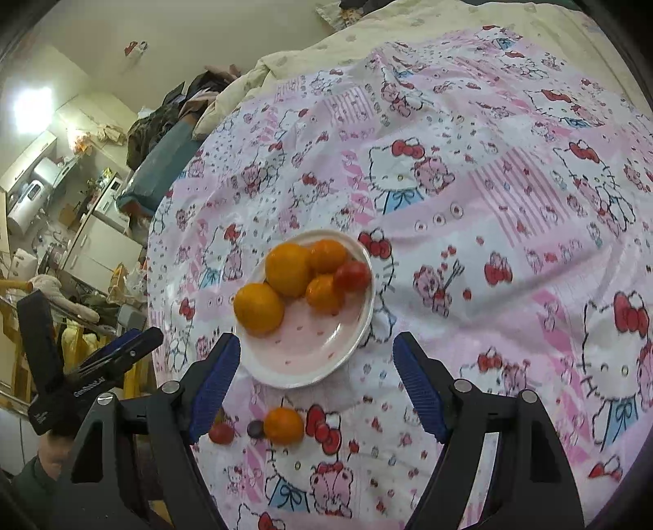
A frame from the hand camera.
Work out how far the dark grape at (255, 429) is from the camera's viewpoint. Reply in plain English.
Depth: 24.2 centimetres.

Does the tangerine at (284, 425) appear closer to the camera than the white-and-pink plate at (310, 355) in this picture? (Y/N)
Y

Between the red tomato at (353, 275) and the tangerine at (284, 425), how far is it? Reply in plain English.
My estimate is 16.6 centimetres.

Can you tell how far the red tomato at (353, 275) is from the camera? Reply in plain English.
I'd say 23.9 centimetres.

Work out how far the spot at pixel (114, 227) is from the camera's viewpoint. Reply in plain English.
Maybe 199.3 centimetres.

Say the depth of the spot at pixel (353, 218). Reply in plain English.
About 31.5 centimetres.

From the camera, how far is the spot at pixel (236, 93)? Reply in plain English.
That's 73.2 centimetres.

